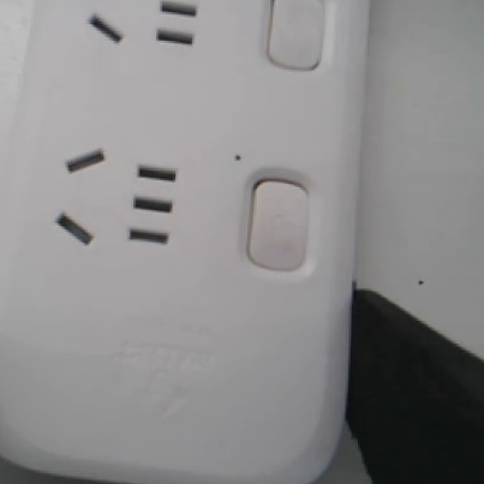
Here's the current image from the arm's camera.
Input: Say how the jaws should travel, in their own frame, to arrive at the power strip at pixel 161,345. (Unit: metres)
Output: Left: 0.001 m, then up: 0.012 m, then back: 0.012 m
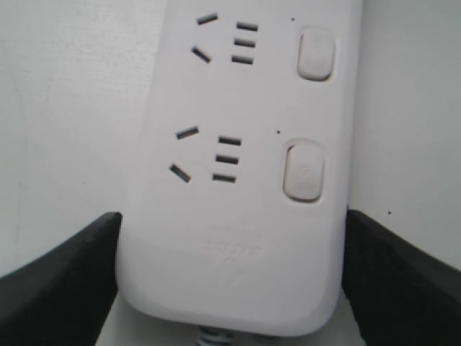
Input: Say how the jaws should travel, in their own frame, to arrive at the power strip at pixel 233,236. (Unit: metres)
Output: Left: 0.001 m, then up: 0.017 m, then back: 0.016 m
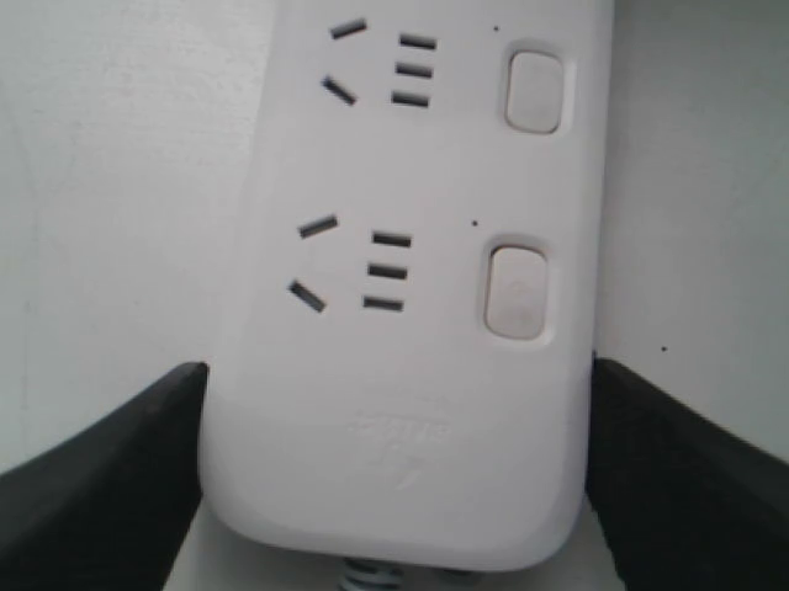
Input: Say how the jaws should travel, in their own frame, to arrive at the power strip at pixel 396,413. (Unit: metres)
Output: Left: 0.001 m, then up: 0.012 m, then back: 0.012 m
